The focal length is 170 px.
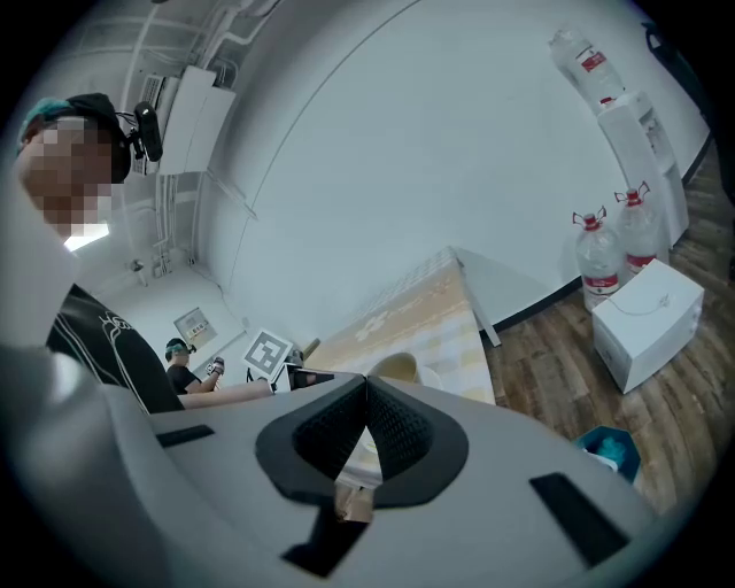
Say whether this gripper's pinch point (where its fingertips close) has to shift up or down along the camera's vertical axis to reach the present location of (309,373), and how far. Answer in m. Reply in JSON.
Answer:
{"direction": "down", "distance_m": 0.071}

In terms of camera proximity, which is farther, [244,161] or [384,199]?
[244,161]

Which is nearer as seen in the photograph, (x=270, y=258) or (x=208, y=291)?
(x=270, y=258)

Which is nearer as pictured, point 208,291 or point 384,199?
point 384,199

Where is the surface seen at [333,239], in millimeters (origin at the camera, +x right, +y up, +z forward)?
(-243, 382, 1217)

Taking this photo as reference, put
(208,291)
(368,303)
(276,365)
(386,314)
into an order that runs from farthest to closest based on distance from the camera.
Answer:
(208,291)
(368,303)
(386,314)
(276,365)

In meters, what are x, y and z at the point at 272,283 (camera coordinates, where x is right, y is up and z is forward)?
(-0.997, 0.095, 1.705)

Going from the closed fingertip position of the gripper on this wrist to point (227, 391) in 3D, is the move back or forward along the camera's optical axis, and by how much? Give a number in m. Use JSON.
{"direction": "forward", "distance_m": 0.096}

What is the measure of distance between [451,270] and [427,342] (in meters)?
0.340

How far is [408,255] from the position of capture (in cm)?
106.1

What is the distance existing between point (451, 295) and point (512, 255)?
76.3 centimetres

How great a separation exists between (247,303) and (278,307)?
0.685 m

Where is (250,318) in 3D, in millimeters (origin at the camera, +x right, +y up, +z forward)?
(-1694, -390, 2246)

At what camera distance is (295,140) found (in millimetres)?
973

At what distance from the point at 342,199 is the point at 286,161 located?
0.594m

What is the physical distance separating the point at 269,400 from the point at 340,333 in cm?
96.1

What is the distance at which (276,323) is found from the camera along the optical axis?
201.4 centimetres

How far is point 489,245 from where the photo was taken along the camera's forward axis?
33.41 inches

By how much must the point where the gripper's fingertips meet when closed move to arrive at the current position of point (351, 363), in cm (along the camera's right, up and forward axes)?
(-4.0, -17.0, 41.0)

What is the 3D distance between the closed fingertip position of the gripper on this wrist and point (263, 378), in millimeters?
196

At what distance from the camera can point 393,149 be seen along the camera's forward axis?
0.819 metres

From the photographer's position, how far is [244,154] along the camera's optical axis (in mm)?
1159

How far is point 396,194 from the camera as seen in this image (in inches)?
36.61

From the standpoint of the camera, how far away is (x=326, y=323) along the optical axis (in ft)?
5.386

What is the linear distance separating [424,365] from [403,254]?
877 mm

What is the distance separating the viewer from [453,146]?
27.47 inches

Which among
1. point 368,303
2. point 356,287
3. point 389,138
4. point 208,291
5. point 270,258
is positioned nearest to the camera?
point 389,138
